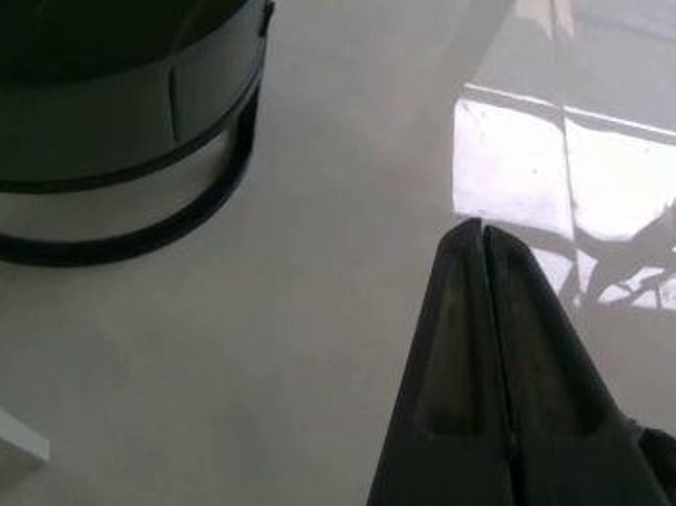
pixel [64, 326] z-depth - 82 cm
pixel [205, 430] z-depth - 80 cm
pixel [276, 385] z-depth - 83 cm
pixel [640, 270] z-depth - 94 cm
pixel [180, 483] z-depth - 77 cm
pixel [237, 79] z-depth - 63 cm
